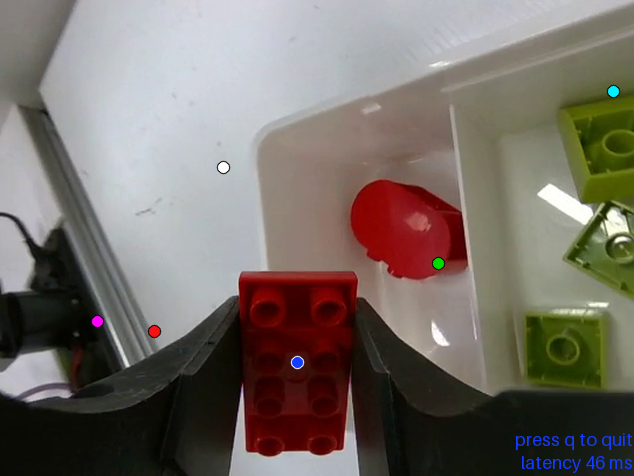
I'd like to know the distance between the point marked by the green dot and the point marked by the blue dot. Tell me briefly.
It comes to 11.4 cm.
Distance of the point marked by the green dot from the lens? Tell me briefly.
Roughly 22.2 cm from the viewpoint.
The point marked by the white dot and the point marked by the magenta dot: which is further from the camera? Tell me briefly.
It would be the point marked by the magenta dot.
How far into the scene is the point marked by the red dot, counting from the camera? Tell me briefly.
Roughly 41.2 cm.
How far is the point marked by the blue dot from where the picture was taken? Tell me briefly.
13.0 cm from the camera.
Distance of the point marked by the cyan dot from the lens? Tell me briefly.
That's 18.8 cm.
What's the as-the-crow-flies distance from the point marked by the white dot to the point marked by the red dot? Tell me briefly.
They're about 16.5 cm apart.
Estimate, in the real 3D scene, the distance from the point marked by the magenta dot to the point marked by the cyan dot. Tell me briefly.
approx 45.2 cm
